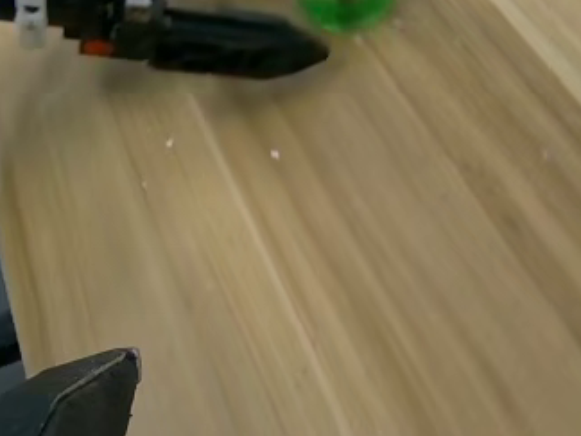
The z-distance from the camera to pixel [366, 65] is 11.7 inches.
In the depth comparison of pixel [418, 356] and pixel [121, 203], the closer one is pixel [418, 356].
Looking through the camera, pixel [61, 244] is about 10.5 inches away.
